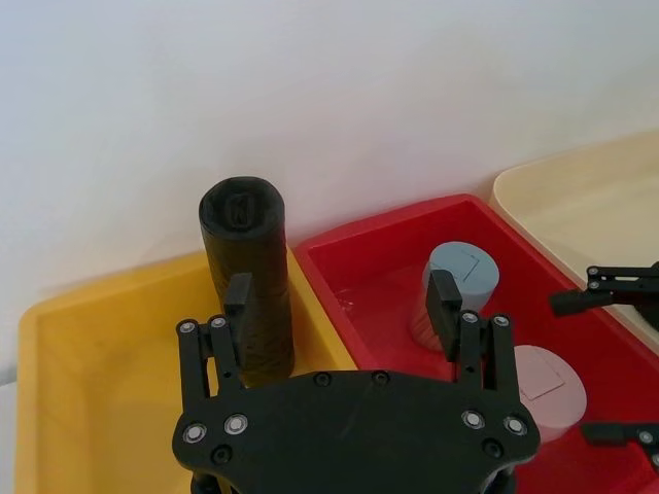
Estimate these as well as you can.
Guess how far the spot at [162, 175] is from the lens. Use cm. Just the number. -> 24.1
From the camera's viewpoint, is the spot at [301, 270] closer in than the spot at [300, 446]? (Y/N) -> N
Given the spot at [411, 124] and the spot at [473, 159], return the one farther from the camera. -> spot at [473, 159]
